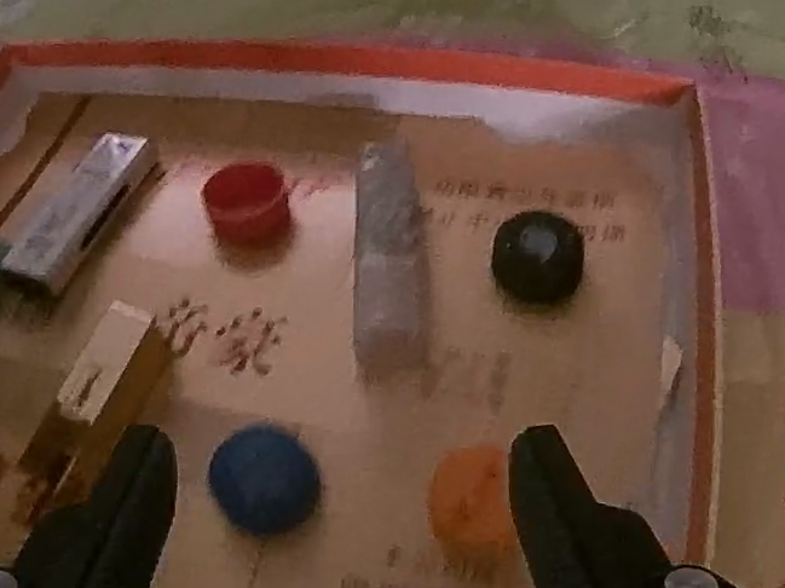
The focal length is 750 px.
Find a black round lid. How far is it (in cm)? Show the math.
Position in the image: (540, 251)
Edges: (537, 211), (537, 304)
Size in the image = 304 - 211 = 93 px
Physical size: about 3.0 cm
Depth = focal length * physical size / size in the image = 750 * 3.0 / 93 = 24.2 cm
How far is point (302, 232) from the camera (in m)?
0.26
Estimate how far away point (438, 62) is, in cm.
26.6
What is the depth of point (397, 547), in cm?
18.9
